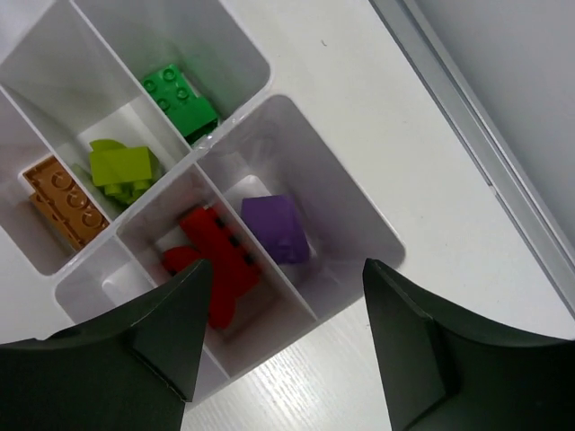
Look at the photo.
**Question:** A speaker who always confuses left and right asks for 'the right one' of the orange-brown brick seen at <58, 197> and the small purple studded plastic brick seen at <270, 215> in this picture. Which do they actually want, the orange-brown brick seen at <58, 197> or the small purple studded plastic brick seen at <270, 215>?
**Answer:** the orange-brown brick

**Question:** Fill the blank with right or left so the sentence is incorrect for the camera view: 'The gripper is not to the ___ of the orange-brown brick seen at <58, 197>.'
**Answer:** right

